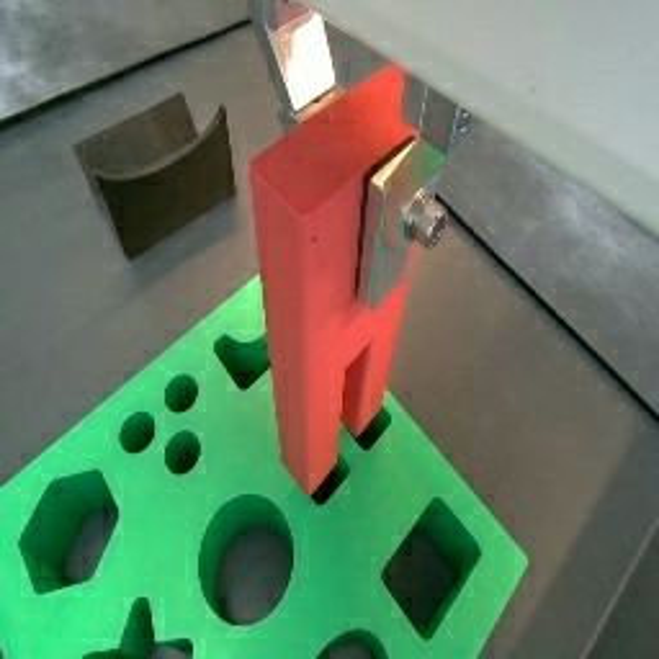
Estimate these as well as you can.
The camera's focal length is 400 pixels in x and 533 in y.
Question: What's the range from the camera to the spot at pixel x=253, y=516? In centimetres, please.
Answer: 26.5

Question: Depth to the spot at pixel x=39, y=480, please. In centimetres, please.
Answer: 23.9

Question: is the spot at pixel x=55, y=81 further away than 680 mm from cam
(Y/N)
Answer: N

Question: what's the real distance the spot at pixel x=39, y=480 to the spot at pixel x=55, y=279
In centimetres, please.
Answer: 18.3

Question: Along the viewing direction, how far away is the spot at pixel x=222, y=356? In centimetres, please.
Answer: 29.8

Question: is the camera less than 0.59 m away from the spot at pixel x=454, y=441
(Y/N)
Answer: Y

